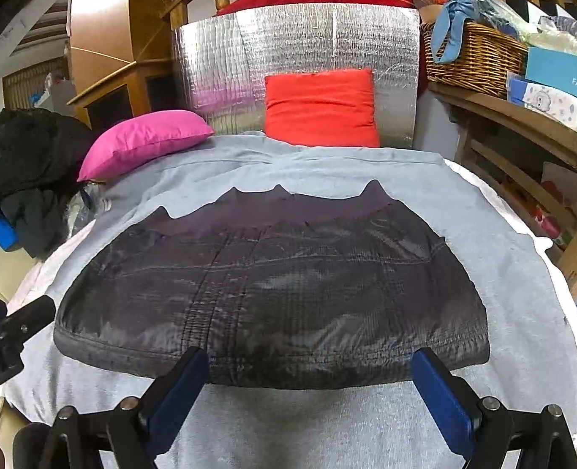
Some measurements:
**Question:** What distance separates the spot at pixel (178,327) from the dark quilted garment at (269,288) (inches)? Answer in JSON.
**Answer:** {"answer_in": 3.8}

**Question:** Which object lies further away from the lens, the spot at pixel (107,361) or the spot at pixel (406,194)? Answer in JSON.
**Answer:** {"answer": "spot at pixel (406,194)"}

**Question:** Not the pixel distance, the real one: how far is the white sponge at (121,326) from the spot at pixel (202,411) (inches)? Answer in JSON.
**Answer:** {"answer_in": null}

